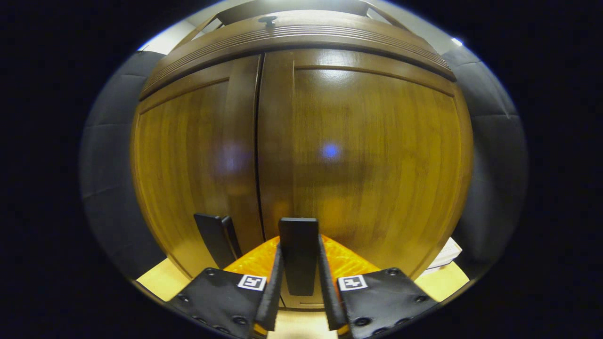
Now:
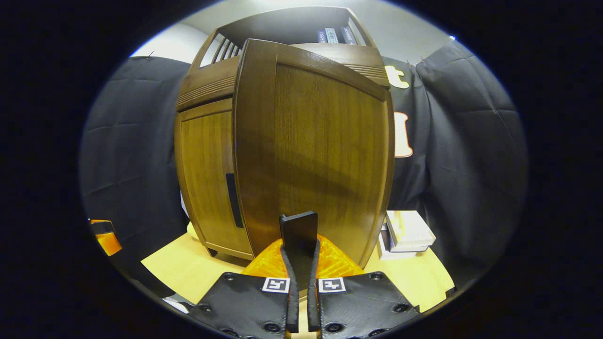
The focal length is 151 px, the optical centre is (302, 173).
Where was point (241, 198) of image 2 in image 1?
moved
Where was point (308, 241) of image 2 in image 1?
on the gripper
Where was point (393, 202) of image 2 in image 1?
hidden
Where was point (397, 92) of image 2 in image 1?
hidden
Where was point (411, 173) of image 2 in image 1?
hidden
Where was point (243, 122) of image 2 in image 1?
moved
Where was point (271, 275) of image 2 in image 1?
on the gripper
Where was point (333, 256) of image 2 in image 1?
on the gripper
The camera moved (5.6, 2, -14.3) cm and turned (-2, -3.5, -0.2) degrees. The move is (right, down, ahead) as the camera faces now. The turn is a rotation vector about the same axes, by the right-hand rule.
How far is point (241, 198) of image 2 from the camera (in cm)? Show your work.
Same point in image 1: it moved, so can't triangulate
Depth ≈ 12.5 cm
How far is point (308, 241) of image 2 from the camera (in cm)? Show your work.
Same point in image 1: it moves with the camera, so can't triangulate
Depth ≈ 11.4 cm
